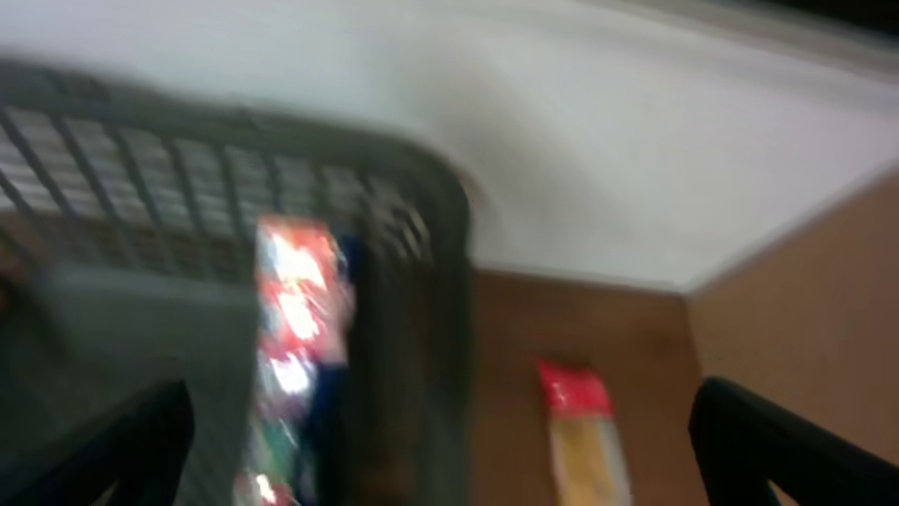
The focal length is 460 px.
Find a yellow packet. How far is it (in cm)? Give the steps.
Location: (585, 442)
Opposite edges: (549, 438), (616, 427)
Apparent span = √((616 − 549)² + (438 − 427)²) = 68 px
Actual span ≈ 8.1 cm
Depth = focal length × actual span / apparent span = 460 × 8.1 / 68 = 54.8 cm
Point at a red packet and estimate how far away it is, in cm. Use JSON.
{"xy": [297, 346], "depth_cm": 36.7}
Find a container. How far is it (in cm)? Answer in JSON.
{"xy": [141, 155], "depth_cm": 31.6}
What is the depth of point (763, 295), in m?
0.556
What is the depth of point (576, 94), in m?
0.378
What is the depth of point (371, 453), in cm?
47.0
